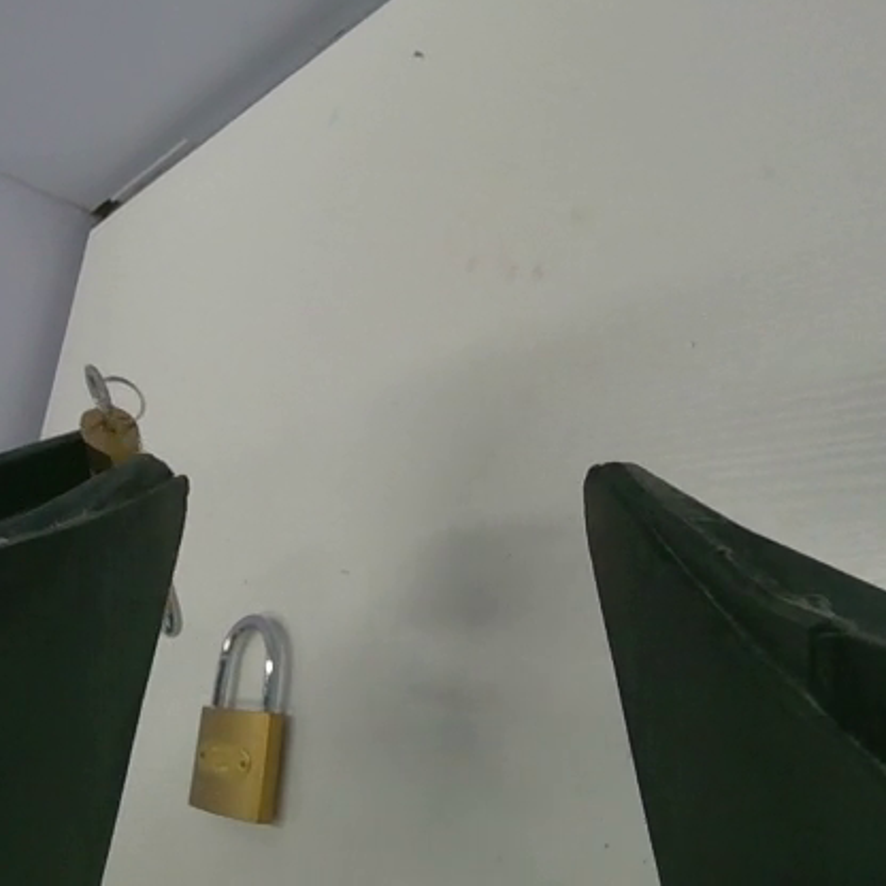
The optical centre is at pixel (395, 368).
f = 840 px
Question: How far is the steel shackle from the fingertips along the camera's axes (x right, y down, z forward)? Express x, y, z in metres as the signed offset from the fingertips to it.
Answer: (-0.072, 0.123, 0.311)

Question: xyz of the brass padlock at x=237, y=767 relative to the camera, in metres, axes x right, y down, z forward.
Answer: (-0.079, 0.201, 0.418)

